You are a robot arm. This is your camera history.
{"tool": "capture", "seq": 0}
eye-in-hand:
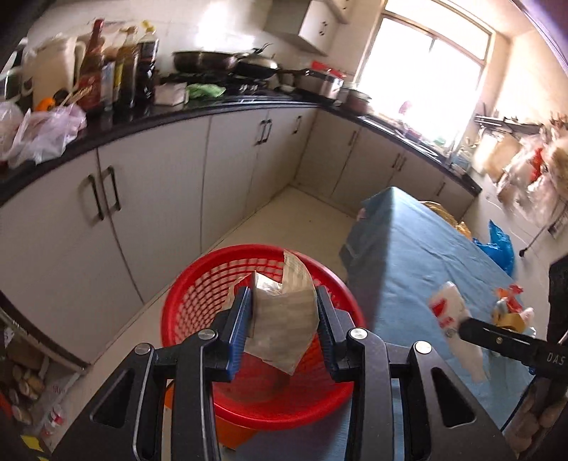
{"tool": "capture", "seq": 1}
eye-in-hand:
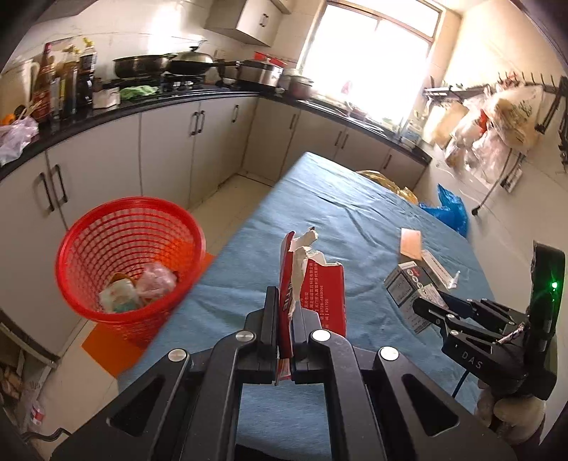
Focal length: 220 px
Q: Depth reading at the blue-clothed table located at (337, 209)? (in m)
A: Roughly 0.427 m from the viewpoint.
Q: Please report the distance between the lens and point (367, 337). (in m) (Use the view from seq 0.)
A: That's 0.074 m.
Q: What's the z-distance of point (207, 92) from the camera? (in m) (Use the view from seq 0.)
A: Roughly 0.602 m from the viewpoint.
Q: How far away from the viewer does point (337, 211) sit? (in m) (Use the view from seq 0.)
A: That's 1.761 m.
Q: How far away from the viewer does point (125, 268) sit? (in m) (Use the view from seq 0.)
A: Close to 0.570 m.
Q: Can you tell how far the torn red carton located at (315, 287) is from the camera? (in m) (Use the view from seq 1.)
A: Approximately 0.135 m.
